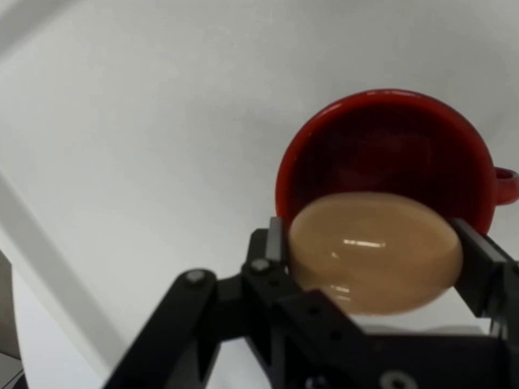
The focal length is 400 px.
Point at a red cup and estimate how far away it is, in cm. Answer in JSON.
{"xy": [386, 146], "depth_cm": 21.9}
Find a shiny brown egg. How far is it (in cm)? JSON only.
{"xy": [375, 259], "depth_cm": 13.7}
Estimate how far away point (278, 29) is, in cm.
23.6
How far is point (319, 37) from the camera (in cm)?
23.4
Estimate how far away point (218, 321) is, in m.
0.111
